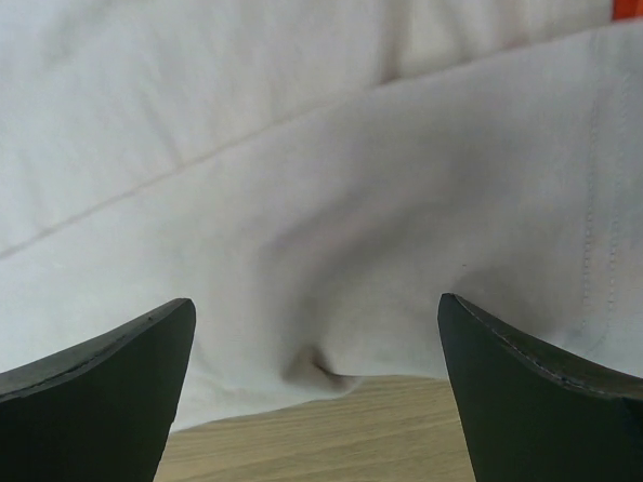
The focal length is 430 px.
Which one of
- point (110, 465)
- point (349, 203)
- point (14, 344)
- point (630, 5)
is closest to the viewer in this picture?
point (110, 465)

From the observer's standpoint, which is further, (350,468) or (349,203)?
(350,468)

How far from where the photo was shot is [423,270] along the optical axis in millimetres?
149

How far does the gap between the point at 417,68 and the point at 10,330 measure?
10.05 inches

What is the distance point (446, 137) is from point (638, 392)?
91 millimetres

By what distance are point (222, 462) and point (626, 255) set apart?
0.725 feet

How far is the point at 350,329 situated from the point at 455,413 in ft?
0.221

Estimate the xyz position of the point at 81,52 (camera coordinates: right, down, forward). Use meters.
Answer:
(-0.095, -0.075, 0.172)

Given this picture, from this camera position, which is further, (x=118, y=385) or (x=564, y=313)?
(x=564, y=313)

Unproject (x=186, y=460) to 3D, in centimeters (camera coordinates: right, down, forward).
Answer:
(-7.8, 12.8, 24.5)

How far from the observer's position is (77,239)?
206 mm

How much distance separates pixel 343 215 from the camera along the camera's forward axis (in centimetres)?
15.8

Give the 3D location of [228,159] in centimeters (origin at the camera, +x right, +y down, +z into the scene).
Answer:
(-3.7, -3.3, 17.2)

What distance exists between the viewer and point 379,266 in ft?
0.508

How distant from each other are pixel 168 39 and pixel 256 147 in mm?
51

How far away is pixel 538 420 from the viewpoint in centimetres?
7.7

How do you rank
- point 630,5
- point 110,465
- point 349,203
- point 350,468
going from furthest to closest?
point 350,468 > point 349,203 > point 630,5 > point 110,465

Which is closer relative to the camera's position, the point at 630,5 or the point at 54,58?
the point at 630,5

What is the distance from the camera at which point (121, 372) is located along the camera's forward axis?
0.322 feet

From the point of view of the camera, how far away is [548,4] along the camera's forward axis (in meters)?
0.129

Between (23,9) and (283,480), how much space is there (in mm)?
250

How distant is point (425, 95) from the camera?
0.452ft

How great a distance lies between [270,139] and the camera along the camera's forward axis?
0.165m
